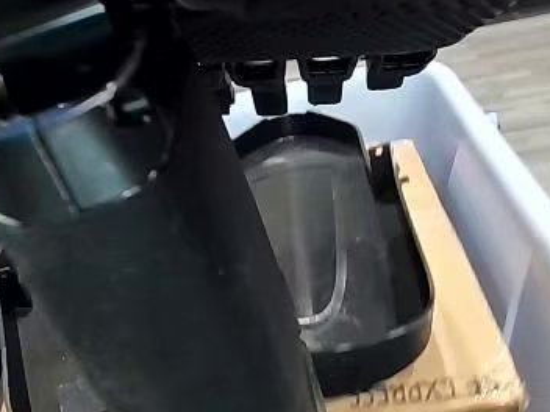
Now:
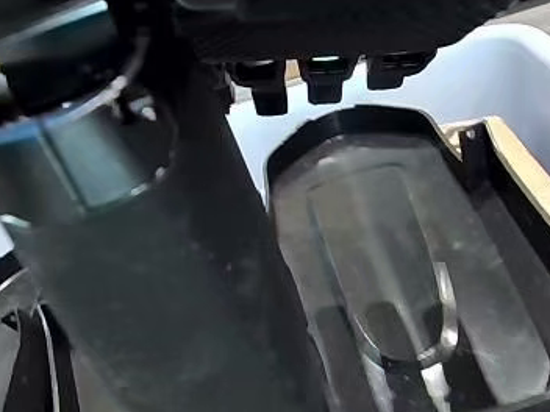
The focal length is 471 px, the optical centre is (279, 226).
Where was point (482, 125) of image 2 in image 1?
[387, 146]
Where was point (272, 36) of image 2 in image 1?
on the gripper
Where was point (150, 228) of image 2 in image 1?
on the gripper
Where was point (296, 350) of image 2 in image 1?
on the gripper
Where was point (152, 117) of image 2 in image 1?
on the gripper
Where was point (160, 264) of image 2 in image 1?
on the gripper
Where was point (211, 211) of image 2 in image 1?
on the gripper
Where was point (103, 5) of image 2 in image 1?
on the gripper
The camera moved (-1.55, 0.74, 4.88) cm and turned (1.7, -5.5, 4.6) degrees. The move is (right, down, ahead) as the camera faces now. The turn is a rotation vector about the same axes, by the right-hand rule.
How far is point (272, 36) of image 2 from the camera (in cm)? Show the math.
Same point in image 1: it moves with the camera, so can't triangulate
Depth by eye ≈ 6.2 cm
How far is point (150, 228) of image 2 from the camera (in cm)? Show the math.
Same point in image 1: it moves with the camera, so can't triangulate
Depth by eye ≈ 6.6 cm
